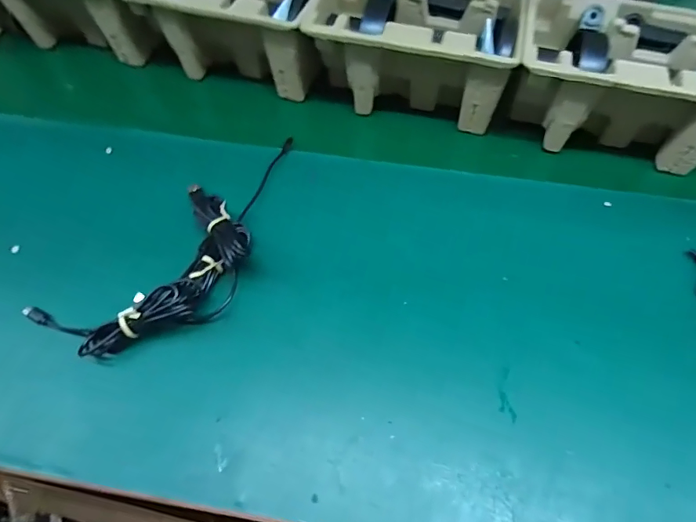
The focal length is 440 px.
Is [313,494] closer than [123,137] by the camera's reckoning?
Yes

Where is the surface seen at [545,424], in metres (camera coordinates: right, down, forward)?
(0.156, 0.129, 0.341)

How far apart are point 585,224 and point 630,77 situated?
0.464 feet

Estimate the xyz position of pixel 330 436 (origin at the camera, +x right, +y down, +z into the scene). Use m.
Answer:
(-0.013, 0.135, 0.345)

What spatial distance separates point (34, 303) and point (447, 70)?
634 millimetres

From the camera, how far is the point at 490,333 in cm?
37.7

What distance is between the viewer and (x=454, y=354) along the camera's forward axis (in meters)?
0.37

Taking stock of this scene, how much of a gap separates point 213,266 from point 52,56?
45.5cm

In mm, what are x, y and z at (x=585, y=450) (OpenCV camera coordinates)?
(184, 146, 332)

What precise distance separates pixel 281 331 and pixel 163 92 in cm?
40.9

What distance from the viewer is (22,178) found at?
1.895 ft

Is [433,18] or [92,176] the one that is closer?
[433,18]

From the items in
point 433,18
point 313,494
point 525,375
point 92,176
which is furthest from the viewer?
point 92,176

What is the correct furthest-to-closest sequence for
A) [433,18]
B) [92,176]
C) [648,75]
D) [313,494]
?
1. [92,176]
2. [433,18]
3. [648,75]
4. [313,494]

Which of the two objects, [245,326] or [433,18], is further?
[433,18]

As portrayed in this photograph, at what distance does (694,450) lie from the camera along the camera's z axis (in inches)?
12.88

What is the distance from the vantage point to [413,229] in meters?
0.43

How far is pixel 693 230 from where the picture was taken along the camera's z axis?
1.378 ft

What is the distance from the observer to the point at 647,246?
0.41m

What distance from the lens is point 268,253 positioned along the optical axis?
42.4 cm

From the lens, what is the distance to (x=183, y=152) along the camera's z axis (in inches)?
25.56

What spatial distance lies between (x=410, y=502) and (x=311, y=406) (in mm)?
102

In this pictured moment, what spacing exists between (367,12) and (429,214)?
0.742ft
